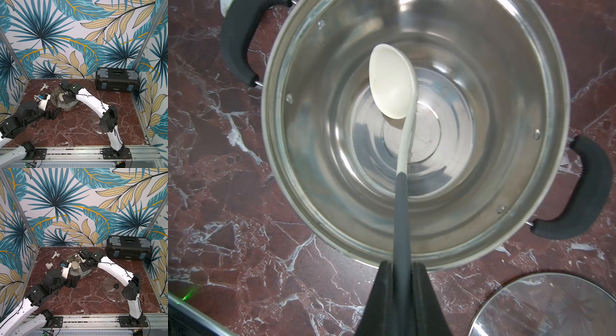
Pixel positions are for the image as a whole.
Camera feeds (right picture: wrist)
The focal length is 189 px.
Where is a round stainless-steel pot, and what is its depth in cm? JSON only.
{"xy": [316, 174], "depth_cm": 19.7}
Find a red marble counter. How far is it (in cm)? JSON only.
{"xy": [199, 145], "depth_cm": 29.1}
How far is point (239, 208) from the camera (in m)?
0.29
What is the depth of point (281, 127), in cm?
17.3
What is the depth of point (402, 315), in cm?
6.6
